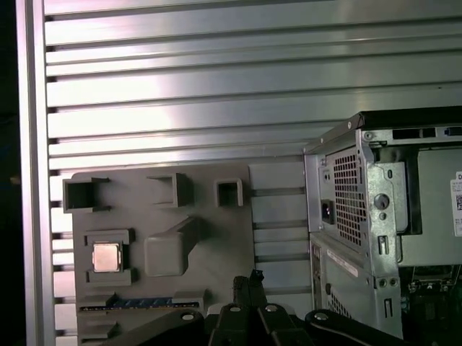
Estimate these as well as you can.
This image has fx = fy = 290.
width across the cpu at [107, 256]: 1.3 inches
the cpu at [107, 256] z distance from camera: 13.1 inches
distance the fixture at [217, 238] to the cpu at [107, 256]: 5.2 inches
